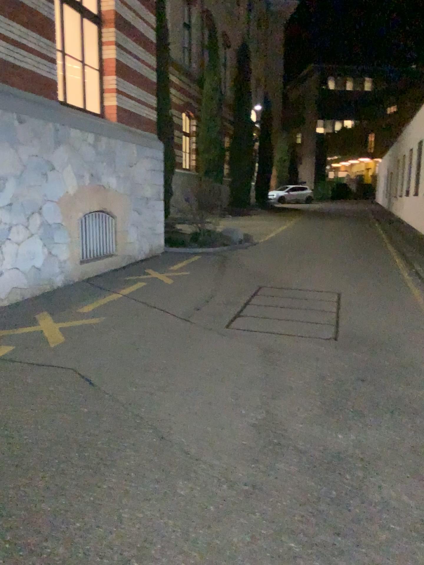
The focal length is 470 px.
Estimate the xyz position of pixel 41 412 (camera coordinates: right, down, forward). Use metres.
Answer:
(-1.12, 0.91, 3.11)

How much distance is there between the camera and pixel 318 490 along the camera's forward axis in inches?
94.6

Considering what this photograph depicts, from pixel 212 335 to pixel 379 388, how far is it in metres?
1.76

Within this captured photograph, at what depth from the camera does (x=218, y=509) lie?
2242 millimetres

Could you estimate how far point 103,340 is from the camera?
4.55 meters

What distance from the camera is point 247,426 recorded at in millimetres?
3021

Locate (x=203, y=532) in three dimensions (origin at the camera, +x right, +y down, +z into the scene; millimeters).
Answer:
(-36, 1150, 2105)

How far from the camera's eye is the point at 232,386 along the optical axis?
3604 mm

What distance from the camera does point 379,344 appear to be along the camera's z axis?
4.52m

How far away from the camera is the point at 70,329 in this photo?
192 inches

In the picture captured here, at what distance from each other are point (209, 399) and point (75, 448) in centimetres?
103

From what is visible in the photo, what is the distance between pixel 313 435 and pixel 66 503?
59.2 inches

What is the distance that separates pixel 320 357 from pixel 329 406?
0.94 meters

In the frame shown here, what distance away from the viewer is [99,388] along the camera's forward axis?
3.49 m

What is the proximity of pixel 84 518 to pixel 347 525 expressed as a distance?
1212 millimetres

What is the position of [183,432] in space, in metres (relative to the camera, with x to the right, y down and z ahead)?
(-0.17, 0.98, 2.92)

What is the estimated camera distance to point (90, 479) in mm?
2439
